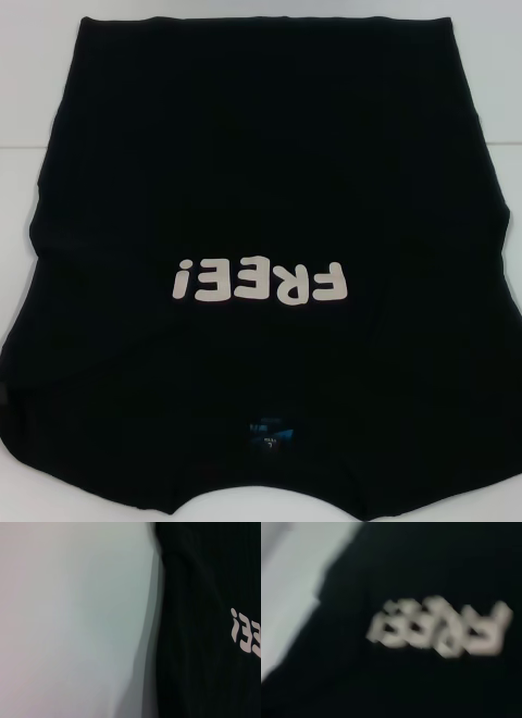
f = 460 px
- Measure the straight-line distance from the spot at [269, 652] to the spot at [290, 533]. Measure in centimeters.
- around 26.1 cm
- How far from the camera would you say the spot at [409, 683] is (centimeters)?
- around 40.7 cm
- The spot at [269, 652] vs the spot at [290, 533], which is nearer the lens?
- the spot at [269, 652]
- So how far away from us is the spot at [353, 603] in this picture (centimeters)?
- around 53.7 cm
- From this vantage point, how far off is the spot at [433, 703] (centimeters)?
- around 37.6 cm
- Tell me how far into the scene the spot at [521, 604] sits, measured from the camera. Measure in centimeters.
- around 36.0 cm
